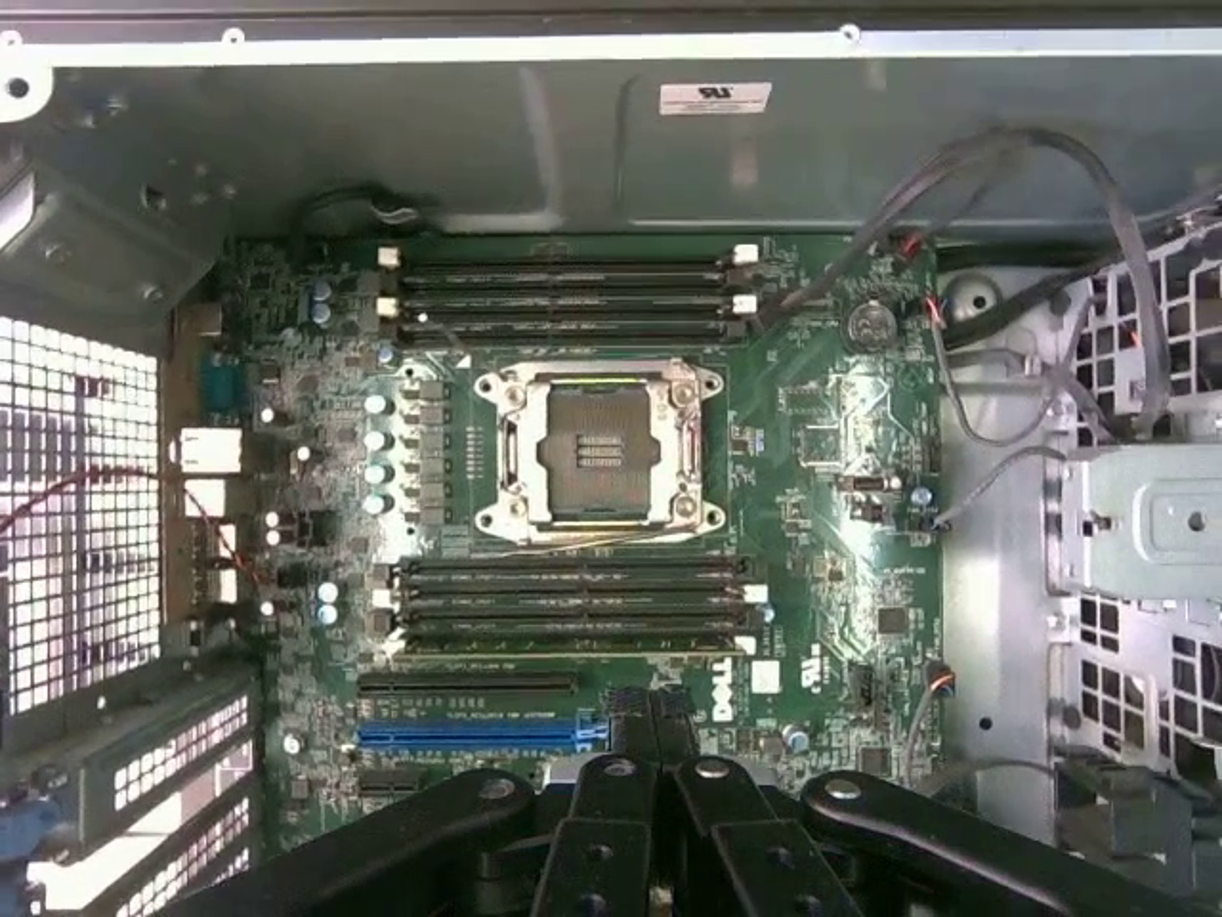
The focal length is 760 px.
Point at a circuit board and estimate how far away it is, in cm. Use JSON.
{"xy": [485, 558], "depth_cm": 31.2}
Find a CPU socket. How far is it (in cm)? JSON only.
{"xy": [596, 438], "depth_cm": 31.2}
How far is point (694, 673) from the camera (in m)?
0.312
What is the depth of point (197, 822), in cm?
26.2
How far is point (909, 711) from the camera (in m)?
0.312
